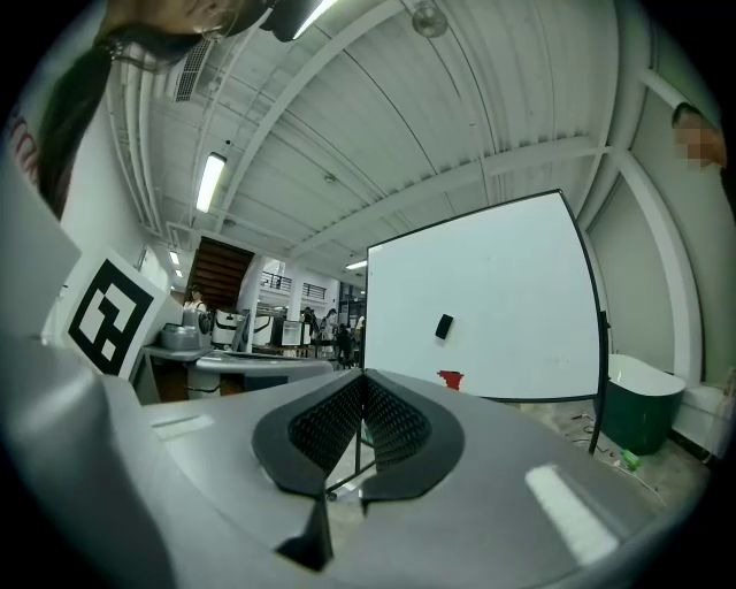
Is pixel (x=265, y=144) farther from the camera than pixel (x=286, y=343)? No
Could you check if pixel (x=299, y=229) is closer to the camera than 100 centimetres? No
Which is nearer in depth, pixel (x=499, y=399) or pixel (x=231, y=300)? pixel (x=499, y=399)
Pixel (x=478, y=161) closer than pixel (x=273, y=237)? Yes
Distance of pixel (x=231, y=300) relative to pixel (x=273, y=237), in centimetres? 182
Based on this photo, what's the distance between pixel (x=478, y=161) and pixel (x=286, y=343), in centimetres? 312
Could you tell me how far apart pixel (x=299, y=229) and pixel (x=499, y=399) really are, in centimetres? 284
